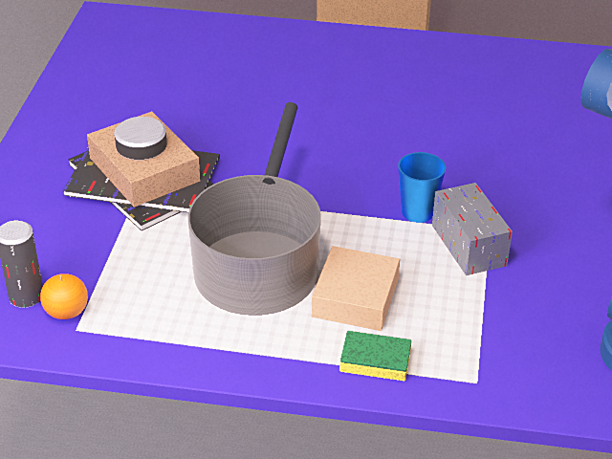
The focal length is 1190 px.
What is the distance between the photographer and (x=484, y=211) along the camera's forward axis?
1862 millimetres

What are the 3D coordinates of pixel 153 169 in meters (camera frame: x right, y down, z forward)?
(-0.249, -0.097, 1.938)

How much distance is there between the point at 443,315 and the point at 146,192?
1.727 ft

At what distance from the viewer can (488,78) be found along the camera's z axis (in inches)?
90.09

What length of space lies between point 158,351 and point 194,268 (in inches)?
5.87

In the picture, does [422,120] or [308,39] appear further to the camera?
[308,39]

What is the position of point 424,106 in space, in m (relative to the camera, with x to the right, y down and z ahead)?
(0.220, -0.229, 2.214)

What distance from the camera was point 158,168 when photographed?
1.940m

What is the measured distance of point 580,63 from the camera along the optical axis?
2.333m

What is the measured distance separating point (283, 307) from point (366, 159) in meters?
0.409

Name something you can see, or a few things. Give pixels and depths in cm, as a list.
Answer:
- sponge (376, 355): 168.9 cm
- can (20, 264): 173.3 cm

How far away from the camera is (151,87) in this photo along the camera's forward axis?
7.398 feet

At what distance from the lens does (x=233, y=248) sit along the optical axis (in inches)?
74.63

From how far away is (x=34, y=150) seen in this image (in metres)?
2.098

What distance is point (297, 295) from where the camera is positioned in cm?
179.3

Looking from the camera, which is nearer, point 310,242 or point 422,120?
point 310,242

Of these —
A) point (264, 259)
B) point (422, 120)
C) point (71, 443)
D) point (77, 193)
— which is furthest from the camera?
point (71, 443)

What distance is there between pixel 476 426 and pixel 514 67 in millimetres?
921
